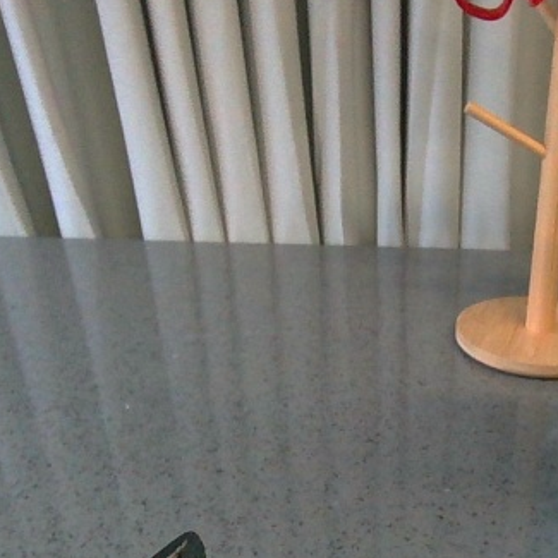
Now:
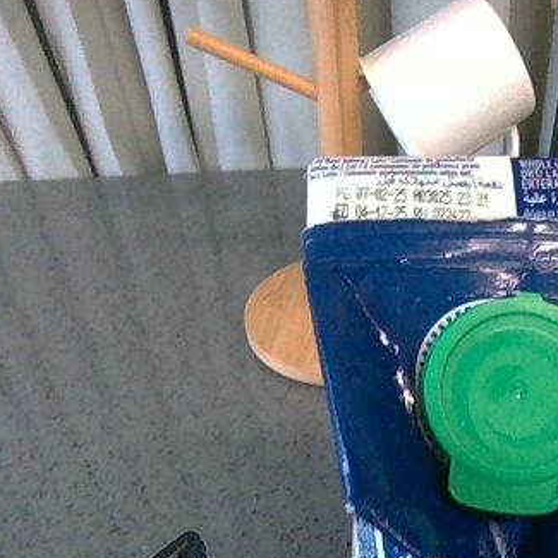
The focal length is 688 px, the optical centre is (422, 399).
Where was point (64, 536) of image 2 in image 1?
[333, 440]
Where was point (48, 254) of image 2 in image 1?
[295, 285]
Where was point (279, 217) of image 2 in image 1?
[467, 277]
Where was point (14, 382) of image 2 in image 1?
[282, 354]
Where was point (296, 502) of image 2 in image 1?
[506, 440]
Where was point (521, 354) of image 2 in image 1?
out of view
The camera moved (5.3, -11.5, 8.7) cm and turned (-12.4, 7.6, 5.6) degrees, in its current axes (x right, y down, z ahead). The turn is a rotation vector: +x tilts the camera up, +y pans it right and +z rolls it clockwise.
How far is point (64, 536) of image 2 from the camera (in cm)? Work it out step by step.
Match in image 1: (333, 440)
Lens distortion: small
Without the rotation = (333, 440) rotated by (12.4, -7.6, -5.6) degrees = (234, 303)
Parallax in y = 303 - 536 = -233 px
Pixels from centre = 303 - 399 = -96 px
Depth = (focal length · move down - pixels from centre · move ahead) / parallax = (688 · (-11.5) - (-96) · 8.7) / (-233) = (-7912 - (-835.2)) / (-233) = -7076.8 / (-233) = 30.4 cm
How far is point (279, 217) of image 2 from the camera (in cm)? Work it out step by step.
Match in image 1: (467, 277)
Lens distortion: small
Without the rotation = (467, 277) rotated by (12.4, -7.6, -5.6) degrees = (355, 115)
Parallax in y = 115 - 217 = -102 px
Pixels from centre = 115 - 399 = -284 px
Depth = (focal length · move down - pixels from centre · move ahead) / parallax = (688 · (-11.5) - (-284) · 8.7) / (-102) = (-7912 - (-2470.8)) / (-102) = -5441.2 / (-102) = 53.3 cm
